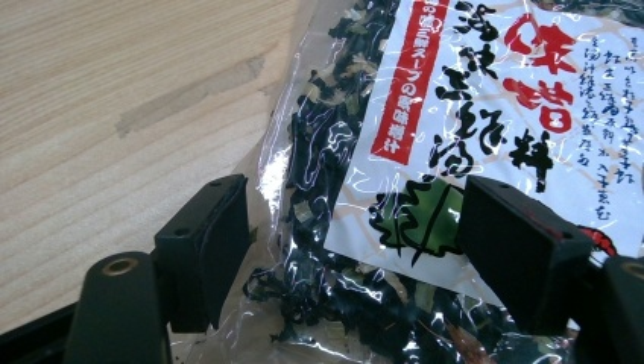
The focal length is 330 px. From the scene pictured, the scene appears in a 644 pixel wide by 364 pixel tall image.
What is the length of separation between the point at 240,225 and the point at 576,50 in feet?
0.469

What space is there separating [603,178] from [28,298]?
193 millimetres

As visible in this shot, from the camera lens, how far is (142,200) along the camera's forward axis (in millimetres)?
115

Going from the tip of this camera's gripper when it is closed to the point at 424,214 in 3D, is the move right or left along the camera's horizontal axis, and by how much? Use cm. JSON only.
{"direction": "right", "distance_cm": 1.9}

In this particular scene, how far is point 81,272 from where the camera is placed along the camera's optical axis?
10.7cm

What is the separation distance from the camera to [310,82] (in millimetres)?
104

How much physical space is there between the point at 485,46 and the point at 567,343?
10.2cm

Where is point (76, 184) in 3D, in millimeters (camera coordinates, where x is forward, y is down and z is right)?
(115, 1, -87)

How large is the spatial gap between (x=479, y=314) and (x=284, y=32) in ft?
0.422

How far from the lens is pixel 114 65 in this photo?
0.132 metres

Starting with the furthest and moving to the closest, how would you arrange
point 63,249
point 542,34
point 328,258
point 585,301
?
point 542,34
point 63,249
point 328,258
point 585,301

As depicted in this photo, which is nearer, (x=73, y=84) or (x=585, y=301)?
(x=585, y=301)

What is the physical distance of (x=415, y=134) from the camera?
3.84 inches

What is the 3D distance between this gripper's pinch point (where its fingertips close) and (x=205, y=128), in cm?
6.2

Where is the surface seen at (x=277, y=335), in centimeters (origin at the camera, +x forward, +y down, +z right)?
(8.5, 4.0, -1.2)

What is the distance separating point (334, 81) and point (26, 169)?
113 mm

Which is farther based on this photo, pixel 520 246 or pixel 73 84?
pixel 73 84

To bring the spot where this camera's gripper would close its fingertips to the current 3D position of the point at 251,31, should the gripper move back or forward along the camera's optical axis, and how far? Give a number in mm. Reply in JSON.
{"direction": "forward", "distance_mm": 29}

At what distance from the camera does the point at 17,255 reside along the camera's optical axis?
107 millimetres

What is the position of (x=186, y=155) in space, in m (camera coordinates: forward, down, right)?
(0.122, -0.010, -0.050)

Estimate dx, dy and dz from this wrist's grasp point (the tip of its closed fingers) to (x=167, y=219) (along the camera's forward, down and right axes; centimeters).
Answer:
(0.1, 0.5, -6.3)

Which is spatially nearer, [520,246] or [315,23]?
[520,246]

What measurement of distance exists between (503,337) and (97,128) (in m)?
0.149

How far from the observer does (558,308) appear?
2.60 inches

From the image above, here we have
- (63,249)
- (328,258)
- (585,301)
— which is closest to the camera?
(585,301)

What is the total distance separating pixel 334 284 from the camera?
8.6 cm

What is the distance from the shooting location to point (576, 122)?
4.61 inches
